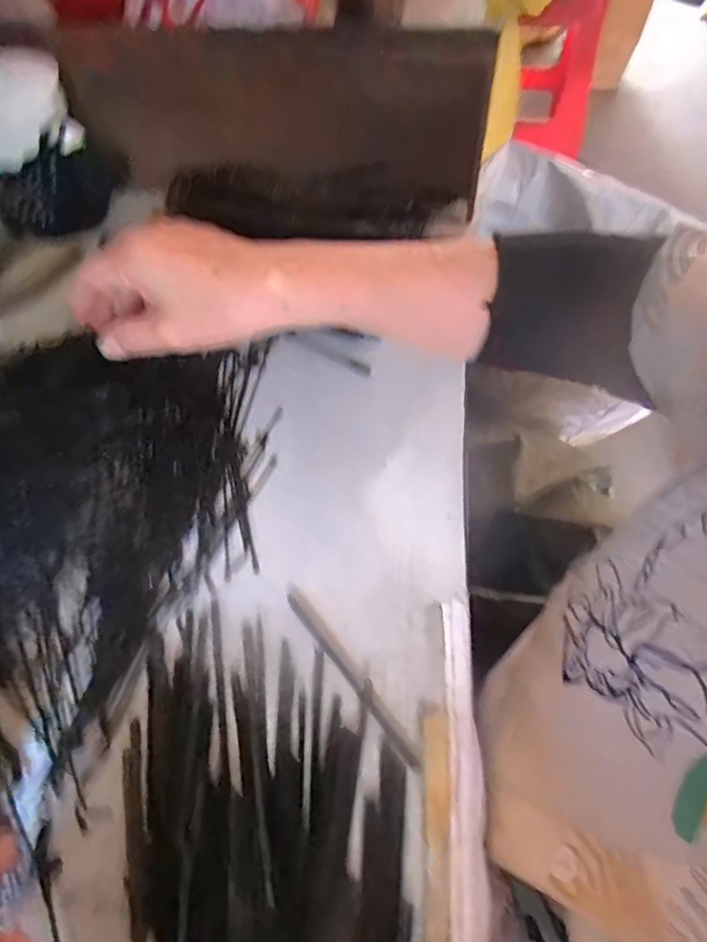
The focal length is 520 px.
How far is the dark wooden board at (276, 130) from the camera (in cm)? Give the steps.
Endpoints: (70, 105), (490, 99)
Physical size: about 35.1 cm
Size in the image = sqrt((490 - 70)^2 + (105 - 99)^2) = 420 px
Depth = focal length * physical size / size in the image = 520 * 35.1 / 420 = 43.5 cm
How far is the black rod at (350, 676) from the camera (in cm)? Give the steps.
Endpoints: (290, 588), (420, 769)
Physical size: about 10.9 cm
Size in the image = sqrt((420 - 290)^2 + (769 - 588)^2) = 223 px
Depth = focal length * physical size / size in the image = 520 * 10.9 / 223 = 25.4 cm
